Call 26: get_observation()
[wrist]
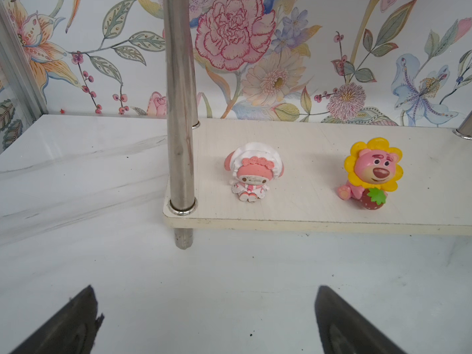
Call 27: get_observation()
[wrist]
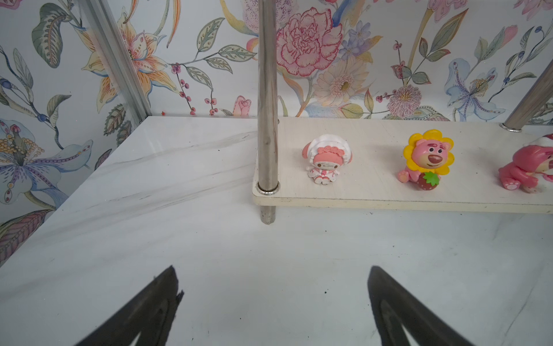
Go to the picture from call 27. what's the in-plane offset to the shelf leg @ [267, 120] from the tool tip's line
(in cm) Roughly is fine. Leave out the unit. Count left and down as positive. [+1, -4]
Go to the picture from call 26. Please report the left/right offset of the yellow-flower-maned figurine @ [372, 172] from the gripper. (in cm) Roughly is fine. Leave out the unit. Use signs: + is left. -17
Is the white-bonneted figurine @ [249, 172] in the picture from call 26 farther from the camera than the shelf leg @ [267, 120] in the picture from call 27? Yes
